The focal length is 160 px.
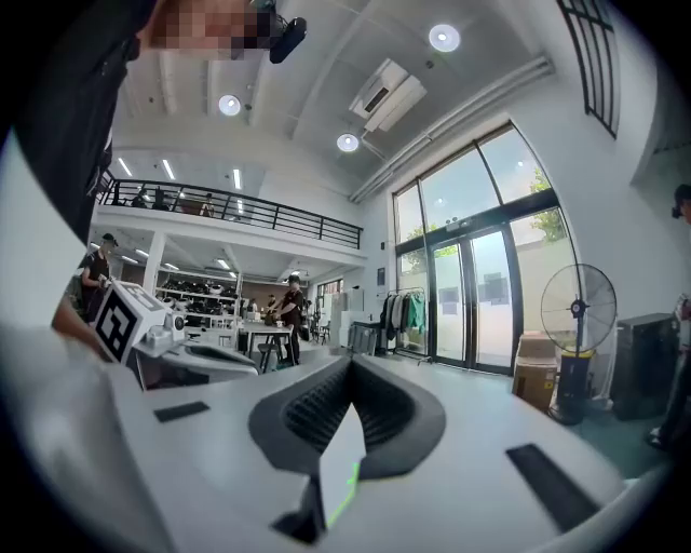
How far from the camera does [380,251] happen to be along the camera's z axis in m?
4.434

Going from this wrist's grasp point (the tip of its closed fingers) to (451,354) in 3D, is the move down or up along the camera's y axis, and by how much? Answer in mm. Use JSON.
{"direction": "down", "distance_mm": 1502}

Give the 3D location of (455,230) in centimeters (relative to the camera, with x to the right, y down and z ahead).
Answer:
(208.5, -86.7, 289.9)

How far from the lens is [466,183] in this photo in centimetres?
273.1

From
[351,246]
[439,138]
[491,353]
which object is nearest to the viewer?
[491,353]

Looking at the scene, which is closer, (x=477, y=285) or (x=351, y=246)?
(x=477, y=285)

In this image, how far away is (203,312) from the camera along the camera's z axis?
9.126 feet

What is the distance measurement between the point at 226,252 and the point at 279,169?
9.723 feet

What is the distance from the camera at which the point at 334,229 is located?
4891mm

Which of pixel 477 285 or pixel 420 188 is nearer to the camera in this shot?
pixel 477 285

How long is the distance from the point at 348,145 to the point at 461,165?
274.9 centimetres

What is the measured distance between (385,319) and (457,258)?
1.940 meters

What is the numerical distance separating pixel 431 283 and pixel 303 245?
123.33 inches

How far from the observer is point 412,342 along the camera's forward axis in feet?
11.857

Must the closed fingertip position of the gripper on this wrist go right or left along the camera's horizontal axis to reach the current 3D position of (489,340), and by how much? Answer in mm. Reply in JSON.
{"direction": "right", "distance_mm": 2314}

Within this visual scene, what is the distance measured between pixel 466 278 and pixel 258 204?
523.4 centimetres

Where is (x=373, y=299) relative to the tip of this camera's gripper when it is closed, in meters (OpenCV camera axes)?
(0.601, 0.662, 4.290)

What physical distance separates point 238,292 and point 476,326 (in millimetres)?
4823

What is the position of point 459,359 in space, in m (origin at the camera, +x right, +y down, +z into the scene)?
(2.005, 1.589, 2.494)

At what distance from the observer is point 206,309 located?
2.867 meters

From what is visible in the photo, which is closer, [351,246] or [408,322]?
[408,322]

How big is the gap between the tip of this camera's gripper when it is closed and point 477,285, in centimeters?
326.3

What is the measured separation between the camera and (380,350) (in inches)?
145.05

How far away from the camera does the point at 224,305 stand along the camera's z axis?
326.7cm

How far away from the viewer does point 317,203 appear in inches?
187.88

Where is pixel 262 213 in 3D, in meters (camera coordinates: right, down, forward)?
(-2.340, -1.598, 3.851)

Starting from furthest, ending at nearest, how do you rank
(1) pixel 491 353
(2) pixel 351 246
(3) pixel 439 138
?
1. (2) pixel 351 246
2. (3) pixel 439 138
3. (1) pixel 491 353
